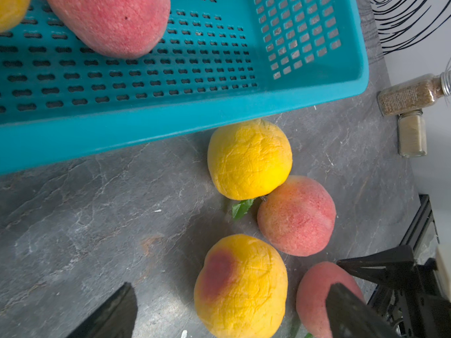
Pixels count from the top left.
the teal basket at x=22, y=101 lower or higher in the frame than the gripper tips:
higher
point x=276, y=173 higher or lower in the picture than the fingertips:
higher
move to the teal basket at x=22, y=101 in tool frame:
0.14 m to the left, 0.06 m up, 0.09 m forward
